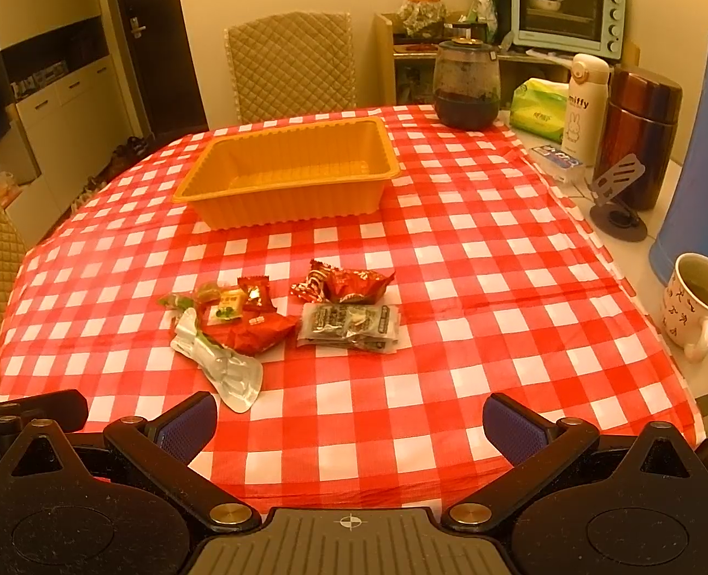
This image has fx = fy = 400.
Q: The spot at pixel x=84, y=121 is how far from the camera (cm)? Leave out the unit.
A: 222.9
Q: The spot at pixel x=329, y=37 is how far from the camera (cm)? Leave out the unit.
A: 118.5
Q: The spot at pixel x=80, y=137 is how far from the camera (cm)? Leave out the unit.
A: 220.7
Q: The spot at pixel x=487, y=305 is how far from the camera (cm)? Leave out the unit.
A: 37.5
